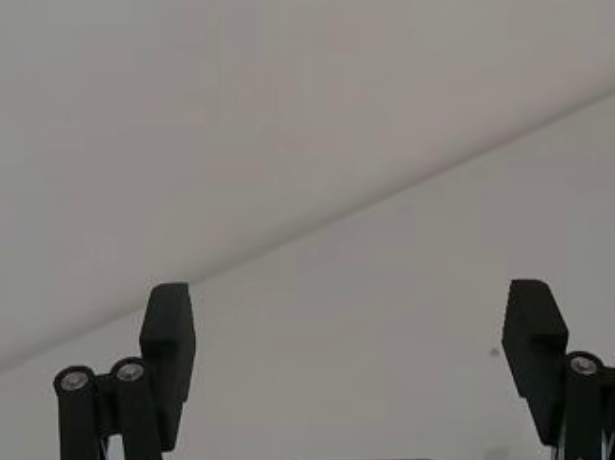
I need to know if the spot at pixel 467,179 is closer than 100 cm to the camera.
yep
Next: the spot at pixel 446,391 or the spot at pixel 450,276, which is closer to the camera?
It's the spot at pixel 446,391.
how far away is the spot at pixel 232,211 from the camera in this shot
Looks like 44.2 cm.
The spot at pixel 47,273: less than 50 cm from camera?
yep
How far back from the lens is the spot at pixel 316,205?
Maybe 47.3 cm.
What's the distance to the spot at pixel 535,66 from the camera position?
It's 52.8 cm away.
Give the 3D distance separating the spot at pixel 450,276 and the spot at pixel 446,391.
Roughly 8.9 cm in a straight line.
